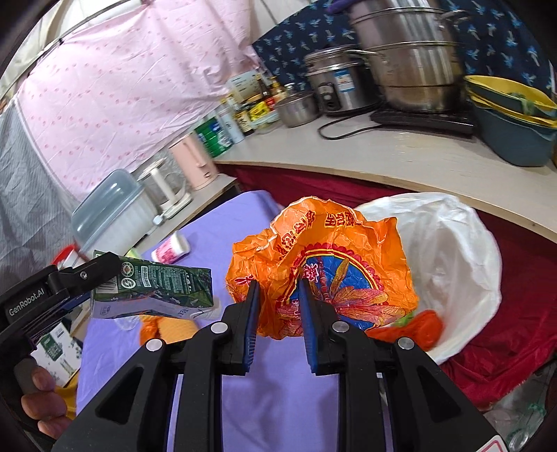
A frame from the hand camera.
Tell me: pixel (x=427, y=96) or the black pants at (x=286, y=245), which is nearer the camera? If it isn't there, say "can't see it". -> can't see it
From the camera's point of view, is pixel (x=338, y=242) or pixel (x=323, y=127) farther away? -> pixel (x=323, y=127)
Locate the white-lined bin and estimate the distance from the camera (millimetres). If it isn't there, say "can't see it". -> (x=463, y=250), 198 millimetres
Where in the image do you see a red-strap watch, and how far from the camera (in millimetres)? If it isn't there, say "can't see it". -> can't see it
